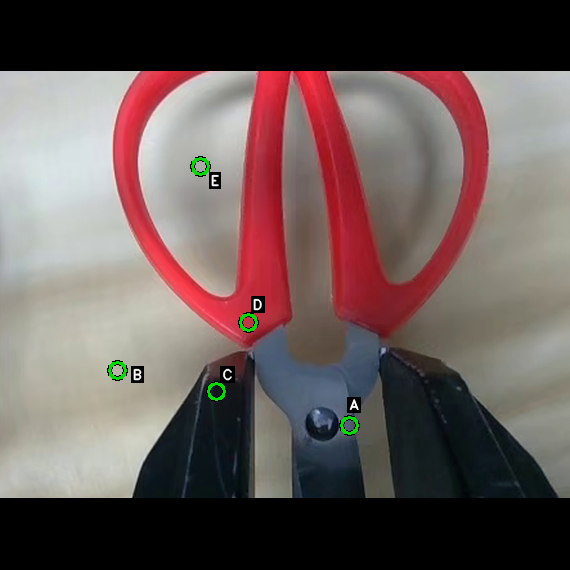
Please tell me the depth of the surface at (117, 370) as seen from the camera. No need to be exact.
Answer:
0.14 m
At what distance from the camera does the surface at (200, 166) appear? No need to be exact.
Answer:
0.17 m
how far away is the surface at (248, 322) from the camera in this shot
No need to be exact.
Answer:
0.10 m
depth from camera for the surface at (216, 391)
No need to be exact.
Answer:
0.08 m
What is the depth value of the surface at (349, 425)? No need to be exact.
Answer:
0.09 m
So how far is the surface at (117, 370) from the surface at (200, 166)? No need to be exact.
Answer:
0.07 m
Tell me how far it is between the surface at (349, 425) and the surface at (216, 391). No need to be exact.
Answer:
0.03 m
